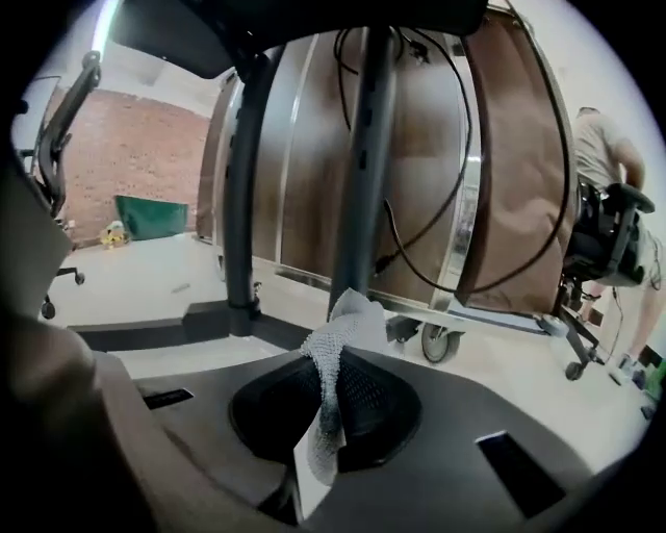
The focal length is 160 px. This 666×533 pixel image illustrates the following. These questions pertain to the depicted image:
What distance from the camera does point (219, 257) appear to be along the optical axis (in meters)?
0.608

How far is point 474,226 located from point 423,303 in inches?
6.20

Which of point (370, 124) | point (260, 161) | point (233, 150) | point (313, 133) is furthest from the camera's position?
point (260, 161)

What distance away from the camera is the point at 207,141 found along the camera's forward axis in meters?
0.549

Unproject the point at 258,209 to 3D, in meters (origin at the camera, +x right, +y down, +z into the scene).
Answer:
(-0.194, -0.146, 0.388)

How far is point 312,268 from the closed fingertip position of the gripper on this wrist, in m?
0.245

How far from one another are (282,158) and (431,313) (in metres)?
0.461

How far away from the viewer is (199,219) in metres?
0.646

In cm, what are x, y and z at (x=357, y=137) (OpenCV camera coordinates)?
(3.0, -13.9, 14.5)

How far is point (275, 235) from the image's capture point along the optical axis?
1.232 ft

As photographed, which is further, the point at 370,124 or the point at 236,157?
the point at 236,157

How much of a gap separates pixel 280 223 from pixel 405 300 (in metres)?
0.319

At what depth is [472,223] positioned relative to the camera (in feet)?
0.642

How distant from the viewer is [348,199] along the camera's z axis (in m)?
0.167

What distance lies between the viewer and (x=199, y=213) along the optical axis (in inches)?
25.24

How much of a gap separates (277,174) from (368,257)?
31.9 cm

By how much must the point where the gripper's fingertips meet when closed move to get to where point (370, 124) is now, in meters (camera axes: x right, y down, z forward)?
(0.051, -0.205, 0.028)

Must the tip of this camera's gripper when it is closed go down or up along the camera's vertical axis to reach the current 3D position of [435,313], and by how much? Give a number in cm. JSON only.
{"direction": "down", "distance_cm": 3.6}

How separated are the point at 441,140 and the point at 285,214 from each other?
1.124 feet

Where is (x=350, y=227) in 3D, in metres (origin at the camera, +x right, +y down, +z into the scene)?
(0.022, -0.041, 0.172)

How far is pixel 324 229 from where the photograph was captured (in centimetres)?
31.6

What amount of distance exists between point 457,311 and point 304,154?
441 millimetres

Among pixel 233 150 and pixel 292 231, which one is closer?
pixel 233 150

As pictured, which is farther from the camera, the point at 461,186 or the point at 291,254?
the point at 291,254

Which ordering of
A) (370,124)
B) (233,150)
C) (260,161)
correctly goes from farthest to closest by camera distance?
(260,161) > (233,150) > (370,124)

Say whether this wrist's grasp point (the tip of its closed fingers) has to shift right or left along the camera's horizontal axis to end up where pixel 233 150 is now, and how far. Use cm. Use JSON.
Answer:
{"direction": "left", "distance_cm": 13.9}

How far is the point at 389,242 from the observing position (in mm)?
267
